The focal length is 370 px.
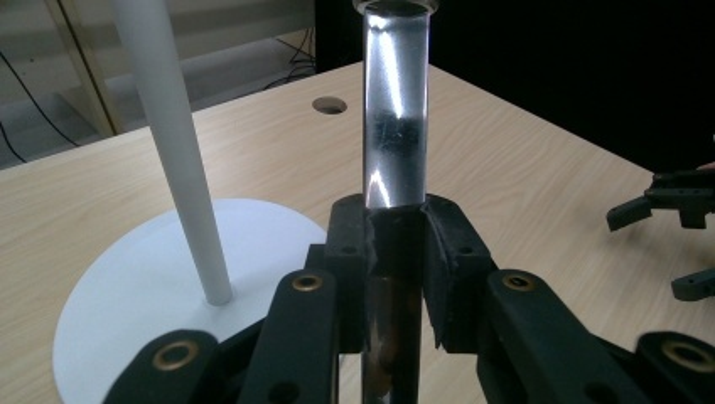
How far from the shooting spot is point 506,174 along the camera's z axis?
17.49 inches

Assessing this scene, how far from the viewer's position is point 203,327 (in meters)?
0.260

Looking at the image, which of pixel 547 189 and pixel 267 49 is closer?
pixel 547 189

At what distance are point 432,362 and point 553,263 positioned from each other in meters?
0.169

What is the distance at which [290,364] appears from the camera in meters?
0.053

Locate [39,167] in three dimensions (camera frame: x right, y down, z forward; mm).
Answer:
(-320, -35, 365)

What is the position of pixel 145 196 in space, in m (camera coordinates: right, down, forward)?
(-0.206, -0.006, 0.354)

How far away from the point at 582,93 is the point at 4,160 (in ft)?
5.669

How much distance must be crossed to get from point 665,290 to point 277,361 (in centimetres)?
42.7

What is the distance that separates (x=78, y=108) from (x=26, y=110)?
0.499 ft

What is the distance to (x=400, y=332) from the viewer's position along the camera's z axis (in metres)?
0.097

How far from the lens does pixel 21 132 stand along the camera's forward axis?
126.5cm

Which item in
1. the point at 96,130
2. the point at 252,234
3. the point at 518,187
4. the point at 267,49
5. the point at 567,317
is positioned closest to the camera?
the point at 567,317

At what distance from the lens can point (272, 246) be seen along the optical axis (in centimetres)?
31.9

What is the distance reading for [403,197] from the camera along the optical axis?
0.309ft

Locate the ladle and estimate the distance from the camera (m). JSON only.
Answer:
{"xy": [397, 127], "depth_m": 0.092}

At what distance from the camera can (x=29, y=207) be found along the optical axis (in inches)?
12.94

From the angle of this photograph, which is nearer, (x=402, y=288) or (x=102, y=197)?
(x=402, y=288)
